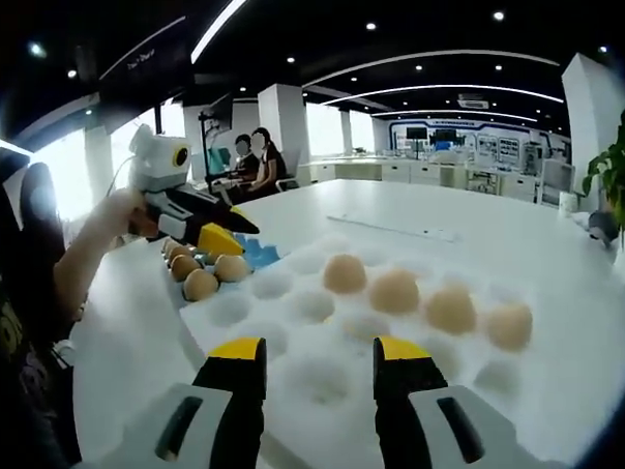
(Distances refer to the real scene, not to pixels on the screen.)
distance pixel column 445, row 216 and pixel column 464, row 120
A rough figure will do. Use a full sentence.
The straight-line distance between pixel column 445, row 216 and pixel column 464, row 120 is 7.1 m.
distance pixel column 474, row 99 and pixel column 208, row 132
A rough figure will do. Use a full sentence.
The straight-line distance between pixel column 474, row 99 and pixel column 208, row 132 is 6.2 m.
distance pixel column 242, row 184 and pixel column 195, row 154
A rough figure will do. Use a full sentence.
The straight-line distance between pixel column 242, row 184 and pixel column 195, row 154 is 2.4 m.
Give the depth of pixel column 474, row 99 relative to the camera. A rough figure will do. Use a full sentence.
Pixel column 474, row 99 has a depth from the camera of 3.7 m.
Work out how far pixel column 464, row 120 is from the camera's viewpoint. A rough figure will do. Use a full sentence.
Looking through the camera, pixel column 464, row 120 is about 4.8 m away.
